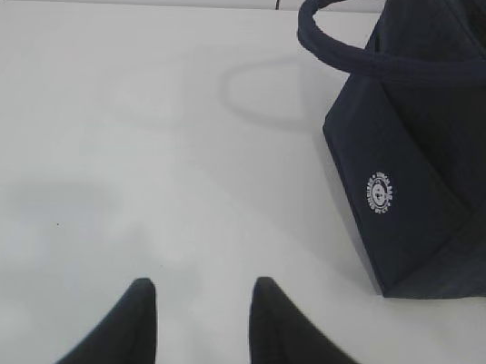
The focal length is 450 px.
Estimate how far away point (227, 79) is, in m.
0.429
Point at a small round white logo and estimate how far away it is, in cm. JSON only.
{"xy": [381, 193], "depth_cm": 27.6}
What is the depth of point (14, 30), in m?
0.470
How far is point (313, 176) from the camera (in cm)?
35.3
